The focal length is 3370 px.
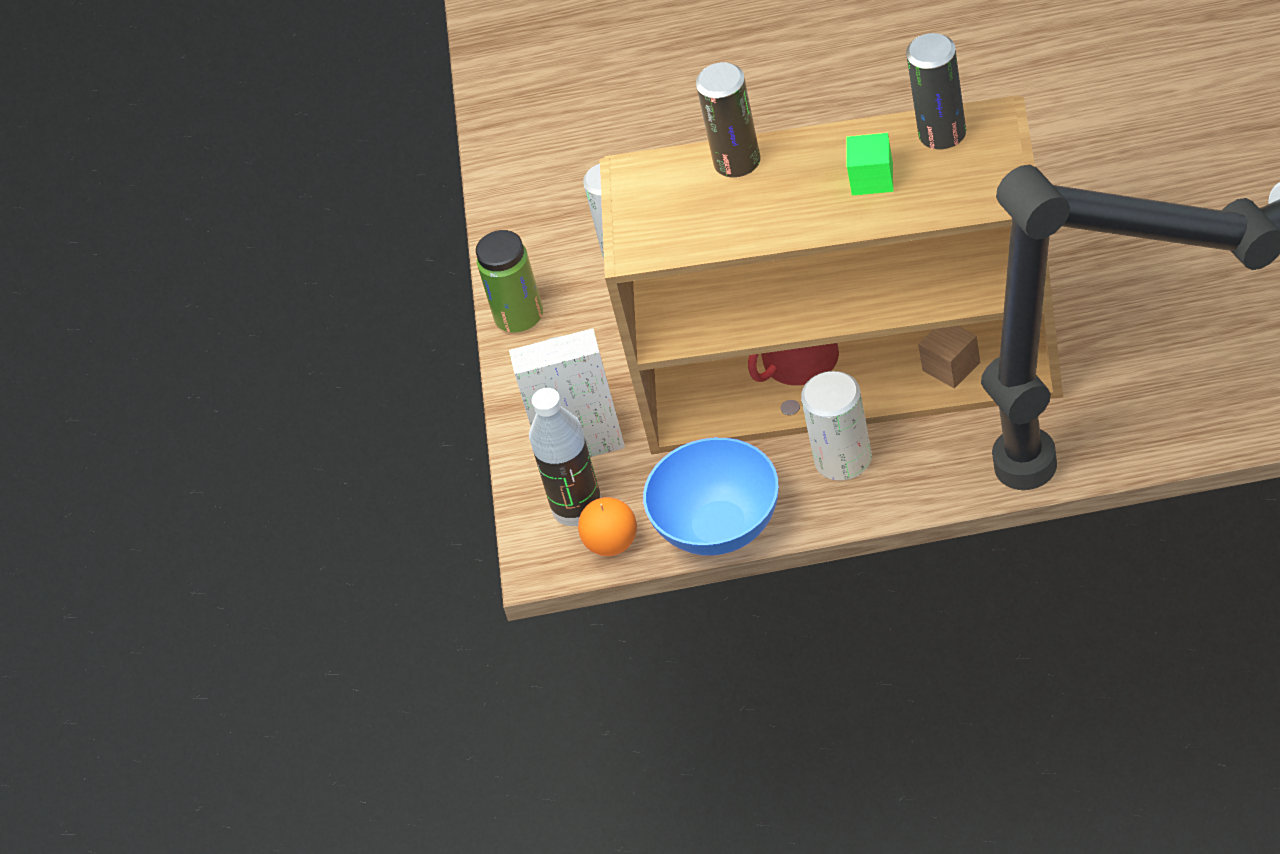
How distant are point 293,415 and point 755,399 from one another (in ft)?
4.56

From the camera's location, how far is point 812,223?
12.026ft

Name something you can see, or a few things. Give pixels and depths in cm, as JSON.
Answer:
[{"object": "can", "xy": [936, 91], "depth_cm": 362.9}, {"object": "bowl", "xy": [711, 495], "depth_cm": 383.5}]

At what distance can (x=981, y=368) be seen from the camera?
3881 millimetres

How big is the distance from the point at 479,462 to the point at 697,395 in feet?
3.69

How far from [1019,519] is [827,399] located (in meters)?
0.26

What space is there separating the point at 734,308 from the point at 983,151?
337mm

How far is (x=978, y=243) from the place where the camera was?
3.81m

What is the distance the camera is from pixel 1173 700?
4.53 m

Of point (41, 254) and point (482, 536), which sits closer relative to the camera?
point (482, 536)

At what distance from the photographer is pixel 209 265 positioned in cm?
536.5

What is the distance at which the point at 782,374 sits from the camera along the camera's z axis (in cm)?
390.3

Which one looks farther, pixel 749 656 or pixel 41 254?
pixel 41 254

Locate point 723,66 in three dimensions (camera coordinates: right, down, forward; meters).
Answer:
(0.090, -0.391, 3.651)

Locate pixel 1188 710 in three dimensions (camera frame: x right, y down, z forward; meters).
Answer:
(0.735, 0.380, 4.518)

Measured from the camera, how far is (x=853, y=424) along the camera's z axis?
147.84 inches

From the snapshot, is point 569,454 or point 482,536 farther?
point 482,536

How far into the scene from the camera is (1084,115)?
4.12 metres
